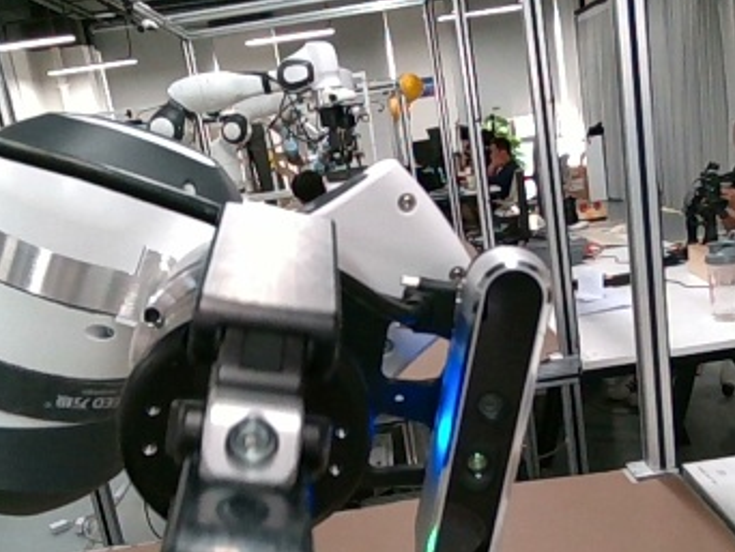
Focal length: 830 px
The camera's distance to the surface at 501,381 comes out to twenty-two centimetres.
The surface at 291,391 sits fifteen centimetres from the camera.
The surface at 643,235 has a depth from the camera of one hundred twenty-five centimetres.
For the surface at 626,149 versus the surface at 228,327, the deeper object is the surface at 626,149.
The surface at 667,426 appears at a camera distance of one hundred twenty-six centimetres.
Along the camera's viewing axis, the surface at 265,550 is twelve centimetres out.
